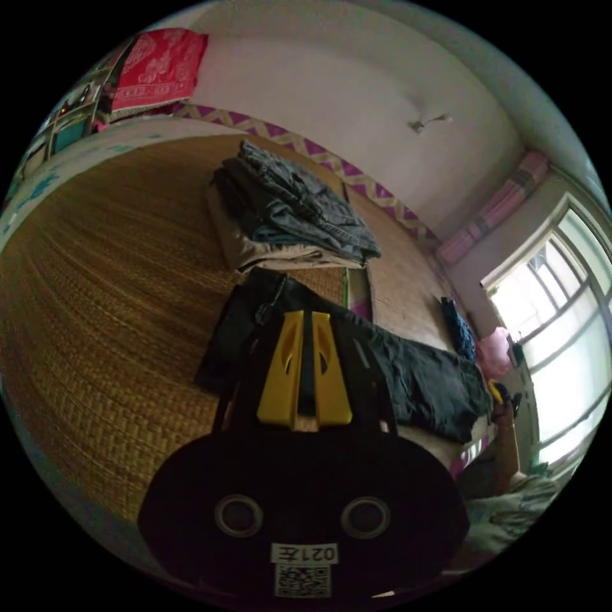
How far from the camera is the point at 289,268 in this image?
1.275ft

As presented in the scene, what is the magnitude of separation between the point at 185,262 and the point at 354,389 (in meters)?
0.343

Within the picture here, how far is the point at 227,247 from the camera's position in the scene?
30.5cm

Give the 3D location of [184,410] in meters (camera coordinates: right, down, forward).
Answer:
(-0.156, 0.124, 0.171)

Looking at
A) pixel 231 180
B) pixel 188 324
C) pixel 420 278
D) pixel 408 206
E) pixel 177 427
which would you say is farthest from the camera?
pixel 408 206

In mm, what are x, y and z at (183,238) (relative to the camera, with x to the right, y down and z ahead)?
(-259, -146, 299)

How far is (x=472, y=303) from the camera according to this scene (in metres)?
1.566

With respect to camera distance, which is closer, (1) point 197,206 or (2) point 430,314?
(1) point 197,206

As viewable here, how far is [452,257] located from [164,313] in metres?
2.712

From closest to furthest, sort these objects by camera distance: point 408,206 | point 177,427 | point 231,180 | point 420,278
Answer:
point 177,427 → point 231,180 → point 420,278 → point 408,206

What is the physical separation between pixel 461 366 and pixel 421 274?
0.671 meters

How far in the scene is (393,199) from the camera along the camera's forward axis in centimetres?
178.6

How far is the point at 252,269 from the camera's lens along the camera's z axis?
0.305 metres

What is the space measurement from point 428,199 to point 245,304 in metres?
2.460

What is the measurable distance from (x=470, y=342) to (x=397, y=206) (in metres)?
1.782

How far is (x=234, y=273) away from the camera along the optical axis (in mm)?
318

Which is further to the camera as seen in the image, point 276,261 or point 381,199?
point 381,199

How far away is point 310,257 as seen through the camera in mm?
432

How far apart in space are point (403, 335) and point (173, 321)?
1.913 ft

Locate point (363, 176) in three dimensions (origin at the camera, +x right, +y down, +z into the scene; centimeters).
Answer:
(59.0, -148.1, 164.4)

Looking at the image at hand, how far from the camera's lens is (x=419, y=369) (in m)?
0.477

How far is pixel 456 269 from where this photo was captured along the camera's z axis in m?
1.844
